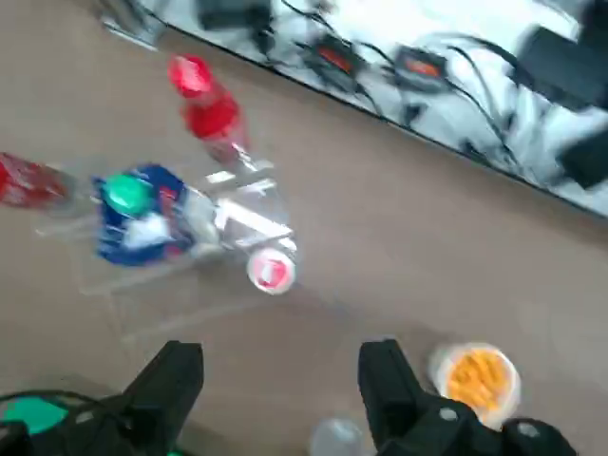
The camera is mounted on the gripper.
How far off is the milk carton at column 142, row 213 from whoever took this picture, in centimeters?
30.4 cm
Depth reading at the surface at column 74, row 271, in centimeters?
56.8 cm
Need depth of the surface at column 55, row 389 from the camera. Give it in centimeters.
56.2 cm
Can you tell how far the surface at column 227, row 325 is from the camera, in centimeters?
58.0 cm
